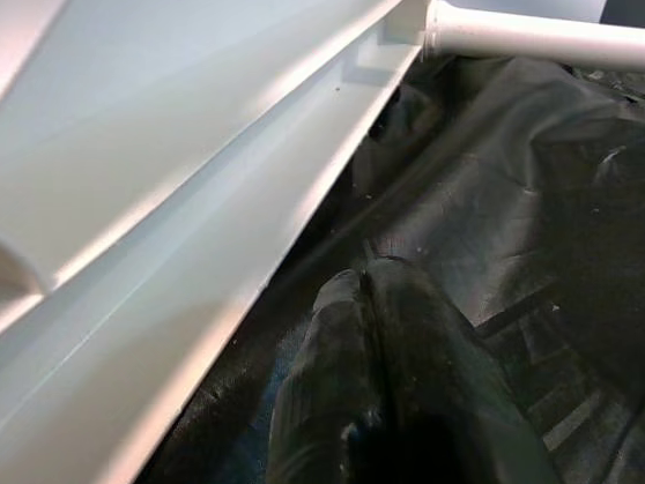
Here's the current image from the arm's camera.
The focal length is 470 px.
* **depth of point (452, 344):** 62 millimetres
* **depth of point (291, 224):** 257 millimetres
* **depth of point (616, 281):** 220 millimetres
